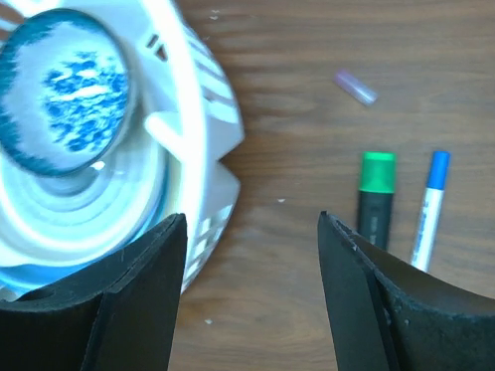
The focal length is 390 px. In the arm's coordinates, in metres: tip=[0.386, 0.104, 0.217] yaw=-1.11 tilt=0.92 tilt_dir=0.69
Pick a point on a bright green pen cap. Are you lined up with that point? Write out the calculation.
Bright green pen cap: at (378, 177)
Where the gripper would land, going straight down: (319, 194)
Error right in the image: about 0.049 m
Error up in the image: about 0.016 m
Image right, in the arm's axes = (cos(yaw), sin(yaw)) = (cos(-1.11), sin(-1.11)) = (0.445, -0.896)
Image up, in the arm's axes = (-sin(yaw), cos(yaw)) = (0.896, 0.445)
Move = error right * image right + error up * image up = 0.049 * (0.445, -0.896) + 0.016 * (0.896, 0.445) = (0.036, -0.037) m
Target = tip + move = (0.386, 0.104) + (0.036, -0.037) = (0.422, 0.067) m
Distance to move = sqrt(0.036^2 + (-0.037)^2) = 0.052 m
Lined up (within 0.02 m)? 0.052 >= 0.02, so no
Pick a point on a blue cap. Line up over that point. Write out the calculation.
Blue cap: at (439, 167)
Where the gripper would land, going straight down: (319, 194)
Error right in the image: about 0.097 m
Error up in the image: about 0.024 m
Image right, in the arm's axes = (cos(yaw), sin(yaw)) = (cos(-1.11), sin(-1.11)) = (0.445, -0.896)
Image up, in the arm's axes = (-sin(yaw), cos(yaw)) = (0.896, 0.445)
Move = error right * image right + error up * image up = 0.097 * (0.445, -0.896) + 0.024 * (0.896, 0.445) = (0.065, -0.076) m
Target = tip + move = (0.386, 0.104) + (0.065, -0.076) = (0.451, 0.028) m
Distance to move = sqrt(0.065^2 + (-0.076)^2) = 0.100 m
Lined up already (within 0.02 m)? 0.100 >= 0.02, so no
